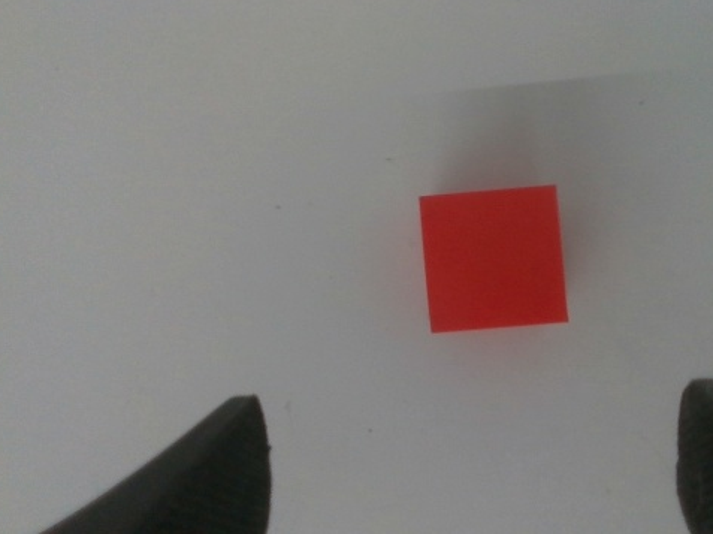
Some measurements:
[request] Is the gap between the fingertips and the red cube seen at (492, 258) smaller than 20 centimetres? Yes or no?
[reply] Yes
